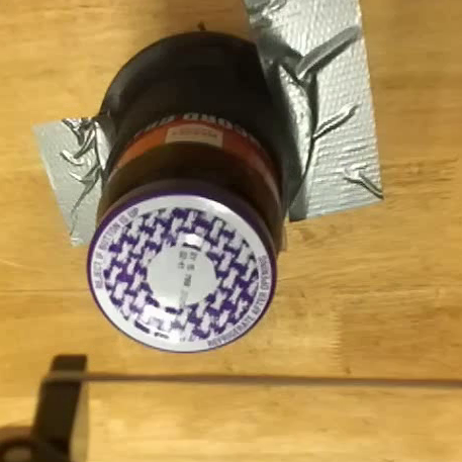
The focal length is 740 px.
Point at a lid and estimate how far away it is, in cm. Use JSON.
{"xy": [181, 254], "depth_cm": 25.6}
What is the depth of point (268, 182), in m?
0.280
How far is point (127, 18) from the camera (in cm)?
34.9
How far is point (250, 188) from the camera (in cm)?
26.1
